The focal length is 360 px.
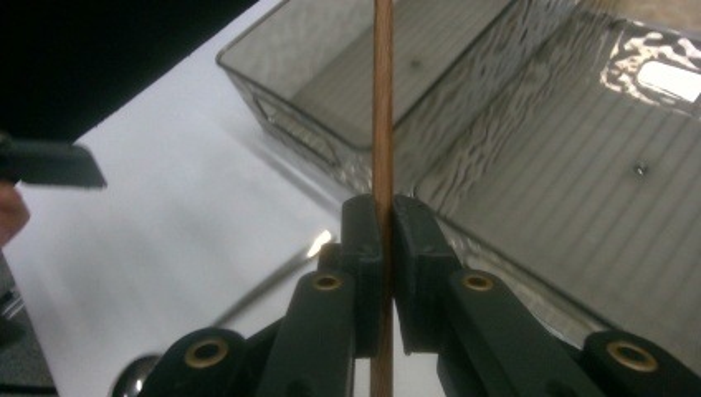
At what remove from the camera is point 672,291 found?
192 millimetres

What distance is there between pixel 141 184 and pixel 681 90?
16.75 inches

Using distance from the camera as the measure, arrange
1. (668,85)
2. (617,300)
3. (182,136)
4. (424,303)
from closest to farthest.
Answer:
(424,303), (617,300), (668,85), (182,136)

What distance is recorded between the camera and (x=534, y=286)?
0.464ft

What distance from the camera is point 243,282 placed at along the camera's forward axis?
251mm

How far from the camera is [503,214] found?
232mm

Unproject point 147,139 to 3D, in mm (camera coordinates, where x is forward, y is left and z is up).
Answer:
(345, 195, 57)

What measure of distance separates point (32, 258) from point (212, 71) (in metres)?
0.23

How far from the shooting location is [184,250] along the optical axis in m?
0.28

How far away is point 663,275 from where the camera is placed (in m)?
0.20

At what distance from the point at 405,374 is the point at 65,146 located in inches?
8.42

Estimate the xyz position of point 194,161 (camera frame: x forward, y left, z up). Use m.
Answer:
(0.319, 0.138, 0.033)

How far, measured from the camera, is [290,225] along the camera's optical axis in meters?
0.27

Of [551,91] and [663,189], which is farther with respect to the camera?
[551,91]

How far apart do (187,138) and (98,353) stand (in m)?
0.19

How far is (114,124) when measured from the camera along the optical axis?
1.207 ft

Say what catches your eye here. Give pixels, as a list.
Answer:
- wooden chopstick (381, 100)

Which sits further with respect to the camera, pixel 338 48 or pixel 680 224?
pixel 338 48
